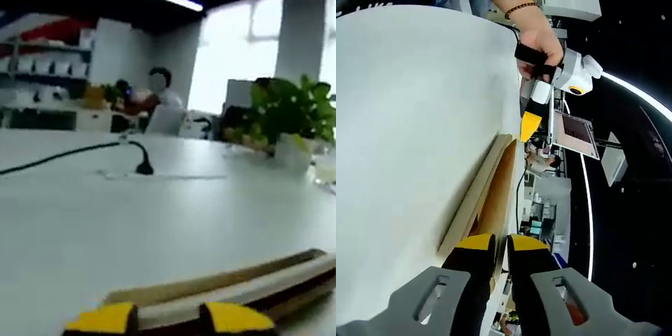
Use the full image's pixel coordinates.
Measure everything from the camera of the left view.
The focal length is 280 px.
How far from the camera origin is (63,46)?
13.691 ft

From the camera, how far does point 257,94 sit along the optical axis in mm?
1071

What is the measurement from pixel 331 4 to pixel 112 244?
10.489 ft

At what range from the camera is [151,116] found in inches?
113.31

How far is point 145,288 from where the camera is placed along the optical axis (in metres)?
0.17

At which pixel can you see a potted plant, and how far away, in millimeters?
(294, 117), 910 millimeters

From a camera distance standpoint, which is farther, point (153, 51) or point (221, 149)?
point (153, 51)

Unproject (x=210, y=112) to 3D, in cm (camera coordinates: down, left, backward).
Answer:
(-82.1, -62.4, -390.3)

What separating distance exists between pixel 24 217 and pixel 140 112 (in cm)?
279.8

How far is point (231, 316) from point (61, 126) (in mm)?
3361

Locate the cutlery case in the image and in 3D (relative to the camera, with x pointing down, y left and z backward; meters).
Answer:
(235, 295), at (0.068, -0.036, -0.132)

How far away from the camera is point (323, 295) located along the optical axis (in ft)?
0.69

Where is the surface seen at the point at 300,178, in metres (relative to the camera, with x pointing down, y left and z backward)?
(0.029, -0.428, -0.807)

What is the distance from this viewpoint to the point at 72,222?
0.29 metres

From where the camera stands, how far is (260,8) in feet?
9.94

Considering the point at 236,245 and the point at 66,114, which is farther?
the point at 66,114

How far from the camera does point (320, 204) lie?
0.54 meters

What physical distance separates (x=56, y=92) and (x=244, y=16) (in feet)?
8.78
